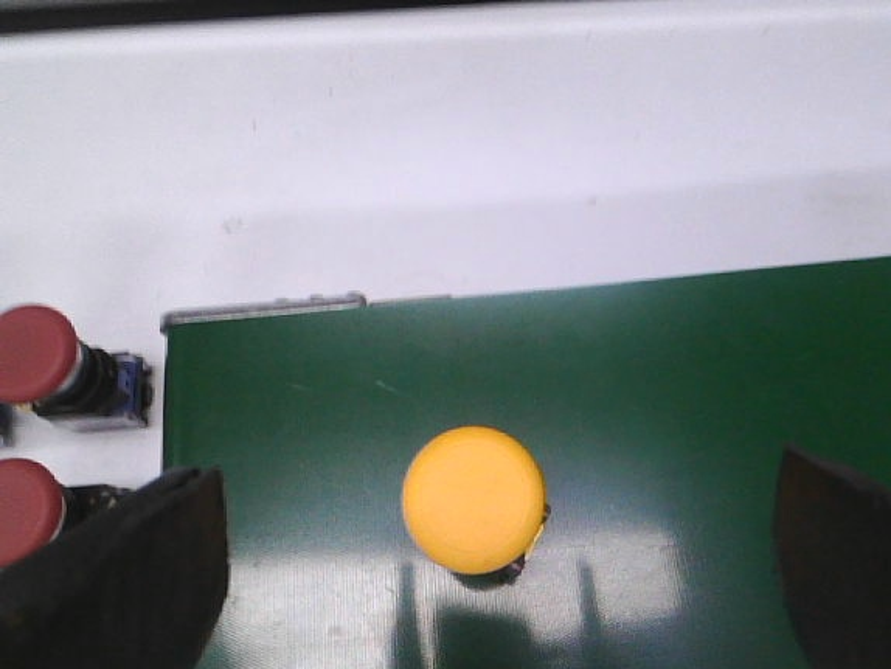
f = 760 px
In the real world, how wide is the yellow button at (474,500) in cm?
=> 3.7 cm
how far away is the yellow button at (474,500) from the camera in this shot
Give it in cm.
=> 18.6 cm
